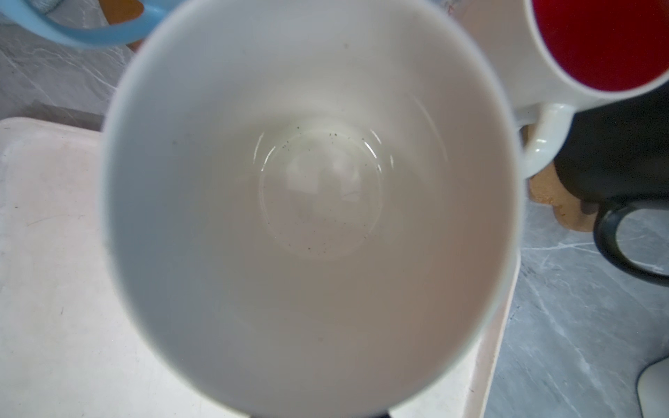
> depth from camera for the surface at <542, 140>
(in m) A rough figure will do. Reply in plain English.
From where the picture was taken, the surface at <542, 140> is about 0.11 metres away.
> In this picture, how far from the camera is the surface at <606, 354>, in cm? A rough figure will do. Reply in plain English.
The surface at <606, 354> appears at a camera distance of 20 centimetres.
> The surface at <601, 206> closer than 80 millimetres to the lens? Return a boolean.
false
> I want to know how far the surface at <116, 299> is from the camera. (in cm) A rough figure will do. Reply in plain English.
Looking through the camera, the surface at <116, 299> is about 17 centimetres away.
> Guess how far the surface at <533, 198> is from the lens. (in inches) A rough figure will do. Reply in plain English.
The surface at <533, 198> appears at a camera distance of 7 inches.
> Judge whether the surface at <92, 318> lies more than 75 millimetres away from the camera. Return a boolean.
true
